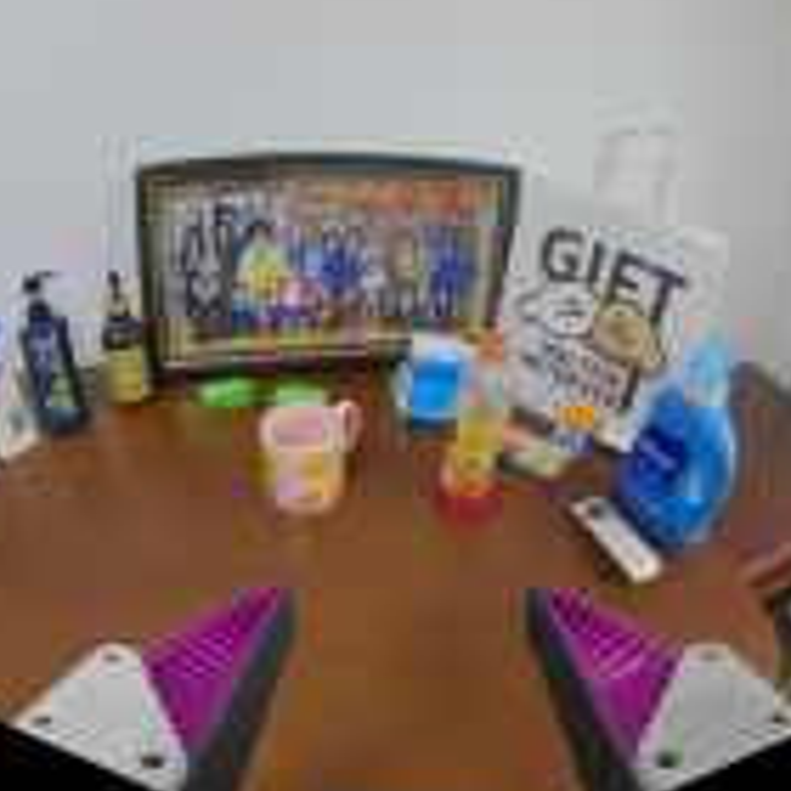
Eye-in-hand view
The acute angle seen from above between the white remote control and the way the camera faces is 24 degrees.
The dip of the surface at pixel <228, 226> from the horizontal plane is 80 degrees.
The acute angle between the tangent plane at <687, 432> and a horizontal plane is 82 degrees.
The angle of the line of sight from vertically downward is 58 degrees.
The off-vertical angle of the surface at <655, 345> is 2 degrees.
